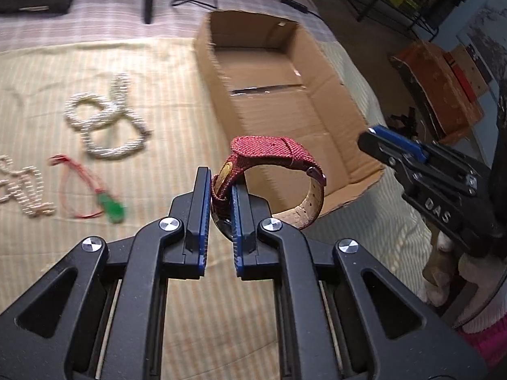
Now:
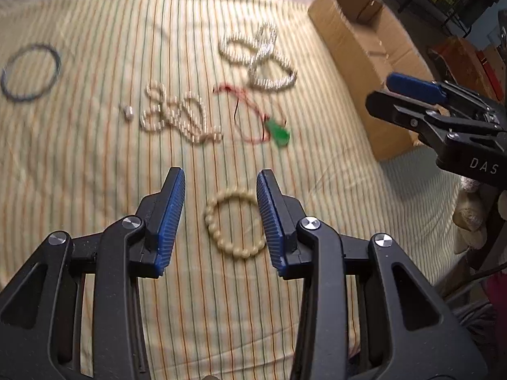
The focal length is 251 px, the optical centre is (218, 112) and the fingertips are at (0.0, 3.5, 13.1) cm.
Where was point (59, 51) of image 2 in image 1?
out of view
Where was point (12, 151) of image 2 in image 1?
out of view
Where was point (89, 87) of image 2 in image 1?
out of view
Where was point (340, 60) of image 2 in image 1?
[218, 106]
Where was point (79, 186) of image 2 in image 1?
out of view
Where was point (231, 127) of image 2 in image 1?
[62, 201]
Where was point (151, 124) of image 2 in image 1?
out of view
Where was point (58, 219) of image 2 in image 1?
out of view
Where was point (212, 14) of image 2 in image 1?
[69, 71]
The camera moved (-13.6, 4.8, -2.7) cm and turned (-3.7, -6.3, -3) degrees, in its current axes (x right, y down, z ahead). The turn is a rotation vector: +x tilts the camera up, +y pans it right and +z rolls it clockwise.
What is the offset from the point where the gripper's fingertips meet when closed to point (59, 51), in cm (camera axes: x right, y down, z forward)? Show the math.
Match in image 1: out of view, so can't triangulate
Depth by eye ~ 21.9 cm
Right of the camera ~ -16.6 cm
Down from the camera ~ -6.4 cm
Offset = (right, down, depth) - fingertips = (-16.6, -6.4, 21.9) - (0.0, 3.5, 13.1) = (-16.6, -9.9, 8.8) cm
Between the fingers? no
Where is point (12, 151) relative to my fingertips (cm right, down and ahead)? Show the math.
Match in image 1: out of view, so can't triangulate
Depth by eye ~ 16.2 cm
Right of the camera ~ -18.0 cm
Down from the camera ~ 3.4 cm
Offset = (right, down, depth) - fingertips = (-18.0, 3.4, 16.2) - (0.0, 3.5, 13.1) = (-18.0, -0.1, 3.1) cm
Between the fingers? no
